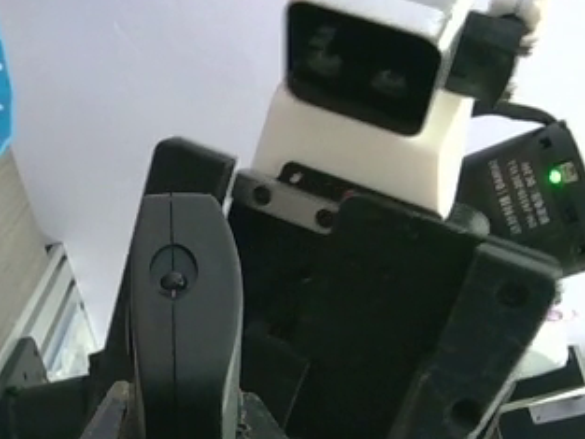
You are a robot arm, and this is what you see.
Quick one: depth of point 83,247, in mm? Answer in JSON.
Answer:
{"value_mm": 775}
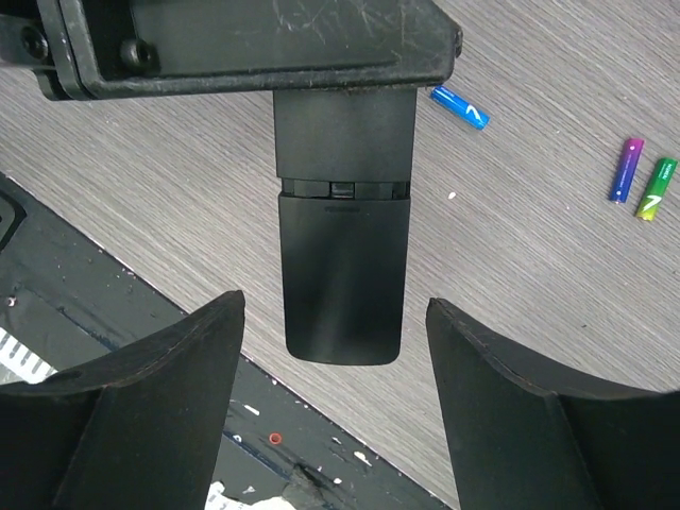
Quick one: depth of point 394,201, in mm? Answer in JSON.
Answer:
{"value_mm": 115}
